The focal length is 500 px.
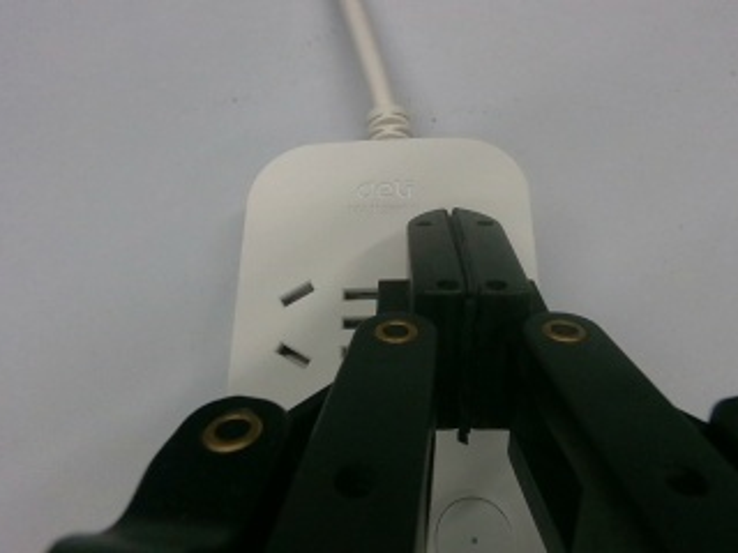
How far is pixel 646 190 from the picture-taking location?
0.15 meters

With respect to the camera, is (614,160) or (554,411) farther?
(614,160)

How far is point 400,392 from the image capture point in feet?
0.21

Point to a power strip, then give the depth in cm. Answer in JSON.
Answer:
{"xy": [381, 247], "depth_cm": 11.8}

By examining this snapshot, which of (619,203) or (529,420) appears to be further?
(619,203)

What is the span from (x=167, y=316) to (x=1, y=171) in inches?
3.44

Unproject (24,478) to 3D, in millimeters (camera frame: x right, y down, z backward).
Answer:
(-94, 55, -145)

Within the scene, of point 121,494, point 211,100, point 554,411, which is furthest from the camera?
point 211,100

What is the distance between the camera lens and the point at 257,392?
11.4 centimetres

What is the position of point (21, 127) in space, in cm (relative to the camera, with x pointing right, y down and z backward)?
(-12.4, -5.3, -19.1)

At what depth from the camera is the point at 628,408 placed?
5.7 centimetres

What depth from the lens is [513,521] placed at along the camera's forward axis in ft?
0.30

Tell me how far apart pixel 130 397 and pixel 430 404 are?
11.6cm

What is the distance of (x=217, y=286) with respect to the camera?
0.514 ft

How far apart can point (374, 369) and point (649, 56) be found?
160mm

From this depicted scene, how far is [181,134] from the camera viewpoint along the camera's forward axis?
0.18 m

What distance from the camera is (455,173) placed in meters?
0.12
